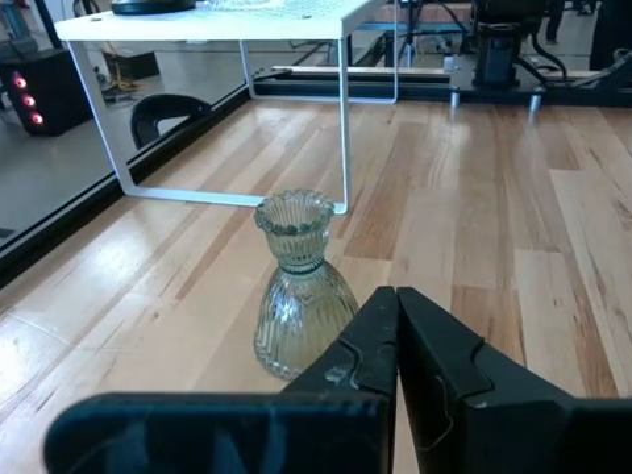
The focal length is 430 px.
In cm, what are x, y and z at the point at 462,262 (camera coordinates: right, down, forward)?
(10.9, 1.9, 30.8)

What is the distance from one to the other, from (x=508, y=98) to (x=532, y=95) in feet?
0.100

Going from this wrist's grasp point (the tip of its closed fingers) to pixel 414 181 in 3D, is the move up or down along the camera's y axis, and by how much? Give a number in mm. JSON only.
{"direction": "up", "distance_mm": 76}

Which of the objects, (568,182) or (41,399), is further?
(568,182)

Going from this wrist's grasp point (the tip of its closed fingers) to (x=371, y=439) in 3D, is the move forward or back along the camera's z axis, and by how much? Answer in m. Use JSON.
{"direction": "back", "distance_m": 0.073}

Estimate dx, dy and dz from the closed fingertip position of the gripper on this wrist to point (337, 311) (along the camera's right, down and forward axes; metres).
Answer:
(-0.008, 0.022, 0.133)

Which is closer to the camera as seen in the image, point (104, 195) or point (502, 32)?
point (104, 195)

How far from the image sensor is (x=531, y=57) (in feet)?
1.987

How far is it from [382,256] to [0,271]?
11.16 inches

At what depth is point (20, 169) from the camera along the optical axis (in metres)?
2.749

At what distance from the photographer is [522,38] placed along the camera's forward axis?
0.542m

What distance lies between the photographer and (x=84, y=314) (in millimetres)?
302

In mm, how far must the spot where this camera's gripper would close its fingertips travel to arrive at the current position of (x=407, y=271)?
204

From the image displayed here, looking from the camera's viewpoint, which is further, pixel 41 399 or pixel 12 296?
pixel 12 296

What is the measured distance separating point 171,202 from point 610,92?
562 mm

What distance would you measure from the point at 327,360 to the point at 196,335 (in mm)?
225

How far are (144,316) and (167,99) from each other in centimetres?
35.3

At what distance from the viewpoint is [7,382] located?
25.9 cm

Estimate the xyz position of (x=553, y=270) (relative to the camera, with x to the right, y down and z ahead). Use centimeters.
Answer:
(17.1, 2.4, 29.2)

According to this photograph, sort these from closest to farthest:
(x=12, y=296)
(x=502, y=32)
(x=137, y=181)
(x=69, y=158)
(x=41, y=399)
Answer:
(x=41, y=399) → (x=12, y=296) → (x=137, y=181) → (x=502, y=32) → (x=69, y=158)

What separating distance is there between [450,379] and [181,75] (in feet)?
13.674

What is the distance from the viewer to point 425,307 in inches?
3.53

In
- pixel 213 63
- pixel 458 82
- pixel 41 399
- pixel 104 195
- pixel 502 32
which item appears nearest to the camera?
pixel 41 399

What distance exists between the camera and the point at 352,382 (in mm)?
61

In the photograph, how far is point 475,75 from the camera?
582 mm

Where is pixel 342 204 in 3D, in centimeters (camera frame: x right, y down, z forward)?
(2.5, -2.9, 38.5)

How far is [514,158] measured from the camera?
44.0 cm
